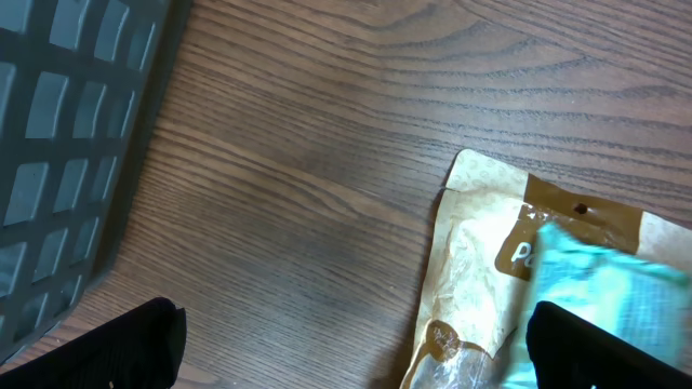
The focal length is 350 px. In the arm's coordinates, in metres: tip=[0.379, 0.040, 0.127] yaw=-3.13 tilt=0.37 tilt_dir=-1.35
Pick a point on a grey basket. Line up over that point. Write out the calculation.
Grey basket: pixel (80, 44)
Where the gripper would land: (363, 226)
Error right in the image ≈ -0.113 m
Error up in the image ≈ 0.089 m
Image right, in the arm's axes = (cos(yaw), sin(yaw)) = (cos(-3.13), sin(-3.13)) = (-1.000, -0.012)
Image up, in the arm's axes = (-sin(yaw), cos(yaw)) = (0.012, -1.000)
Move = error right · image right + error up · image up = -0.113 · (-1.000, -0.012) + 0.089 · (0.012, -1.000) = (0.114, -0.088) m
Goal = tip + move = (0.379, 0.040) + (0.114, -0.088) = (0.493, -0.048) m
Distance to move = √(0.114² + (-0.088)²) = 0.144 m
Lined up to begin with (within 0.02 m)? 0.144 ≥ 0.02, so no
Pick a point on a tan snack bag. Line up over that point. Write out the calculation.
Tan snack bag: pixel (498, 204)
Where the gripper would land: (363, 226)
Error right in the image ≈ 0.080 m
Error up in the image ≈ 0.019 m
Image right, in the arm's axes = (cos(yaw), sin(yaw)) = (cos(-3.13), sin(-3.13)) = (-1.000, -0.012)
Image up, in the arm's axes = (-sin(yaw), cos(yaw)) = (0.012, -1.000)
Move = error right · image right + error up · image up = 0.080 · (-1.000, -0.012) + 0.019 · (0.012, -1.000) = (-0.080, -0.020) m
Goal = tip + move = (0.379, 0.040) + (-0.080, -0.020) = (0.299, 0.020) m
Distance to move = √((-0.080)² + (-0.020)²) = 0.082 m
Lined up to begin with (within 0.02 m)? 0.082 ≥ 0.02, so no
